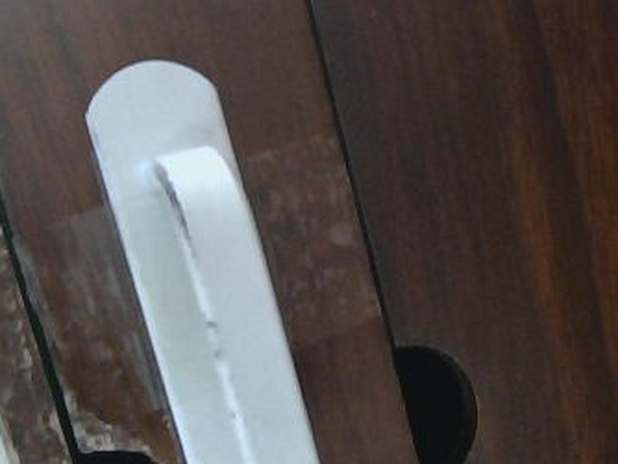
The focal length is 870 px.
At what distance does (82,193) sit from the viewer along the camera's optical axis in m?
0.193

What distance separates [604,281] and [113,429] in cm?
13.5

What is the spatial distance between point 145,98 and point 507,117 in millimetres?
94

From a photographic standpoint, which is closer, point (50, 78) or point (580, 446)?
point (50, 78)

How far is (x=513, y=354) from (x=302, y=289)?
62 millimetres

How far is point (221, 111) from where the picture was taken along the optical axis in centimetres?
20.0

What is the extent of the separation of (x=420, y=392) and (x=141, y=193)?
0.284 ft

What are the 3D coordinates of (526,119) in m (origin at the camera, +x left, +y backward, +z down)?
(-0.057, -0.228, -0.030)

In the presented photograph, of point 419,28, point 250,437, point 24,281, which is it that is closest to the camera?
point 250,437

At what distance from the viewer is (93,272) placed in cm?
19.4

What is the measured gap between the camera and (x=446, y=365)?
221 mm

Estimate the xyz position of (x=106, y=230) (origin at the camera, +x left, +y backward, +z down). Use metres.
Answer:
(0.045, -0.194, 0.000)

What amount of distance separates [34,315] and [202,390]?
0.131ft

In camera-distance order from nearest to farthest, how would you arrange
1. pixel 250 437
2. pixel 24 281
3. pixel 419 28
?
pixel 250 437
pixel 24 281
pixel 419 28

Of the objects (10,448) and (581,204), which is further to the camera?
(581,204)

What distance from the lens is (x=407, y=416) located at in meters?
0.217

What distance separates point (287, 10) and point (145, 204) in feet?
0.191

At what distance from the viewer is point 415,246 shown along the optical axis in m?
0.219

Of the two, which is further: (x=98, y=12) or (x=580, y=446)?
(x=580, y=446)

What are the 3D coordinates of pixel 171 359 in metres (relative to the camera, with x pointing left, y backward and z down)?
(0.031, -0.193, 0.028)

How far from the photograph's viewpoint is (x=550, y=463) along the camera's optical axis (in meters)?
0.230

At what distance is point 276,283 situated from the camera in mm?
206

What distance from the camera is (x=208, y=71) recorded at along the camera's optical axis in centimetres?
20.2
